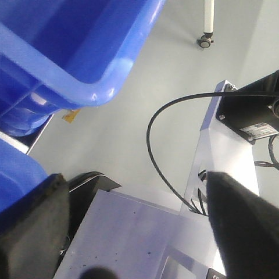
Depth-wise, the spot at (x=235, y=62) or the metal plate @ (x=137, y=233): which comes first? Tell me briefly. Pretty sure it's the metal plate @ (x=137, y=233).
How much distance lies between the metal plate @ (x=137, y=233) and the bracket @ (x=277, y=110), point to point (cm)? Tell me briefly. Close to 45.0 cm.
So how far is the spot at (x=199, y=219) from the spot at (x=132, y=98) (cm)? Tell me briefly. approx 95.5 cm
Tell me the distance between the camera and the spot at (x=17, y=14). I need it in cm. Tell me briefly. About 33.3 cm from the camera.
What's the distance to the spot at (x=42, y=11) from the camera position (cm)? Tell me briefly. It's roughly 35.0 cm from the lens.
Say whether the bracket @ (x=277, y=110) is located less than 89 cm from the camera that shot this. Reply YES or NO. YES.
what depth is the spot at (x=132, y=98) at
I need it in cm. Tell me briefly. Roughly 139.6 cm.
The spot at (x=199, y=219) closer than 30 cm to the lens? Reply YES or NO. NO.
